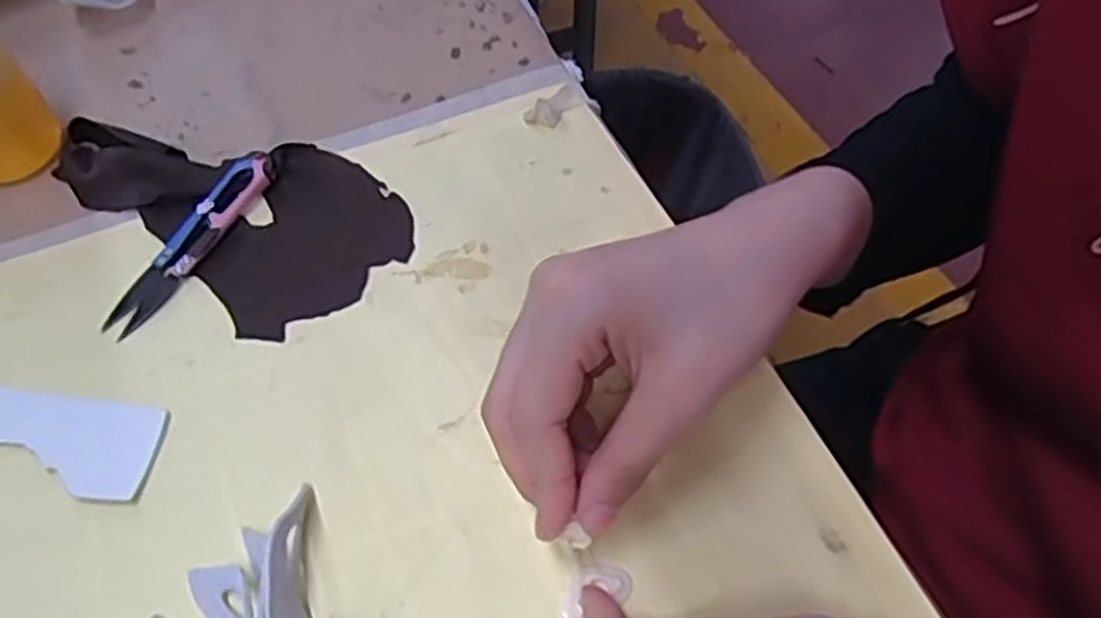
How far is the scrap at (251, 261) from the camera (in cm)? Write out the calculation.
Endpoints: (54, 175), (411, 218)
Physical size ≈ 16.2 cm
Apparent size = sqrt((411 - 54)^2 + (218 - 175)^2) = 360 px
Focal length ≈ 830 px
Depth = focal length * physical size / apparent size = 830 * 16.2 / 360 = 37.4 cm
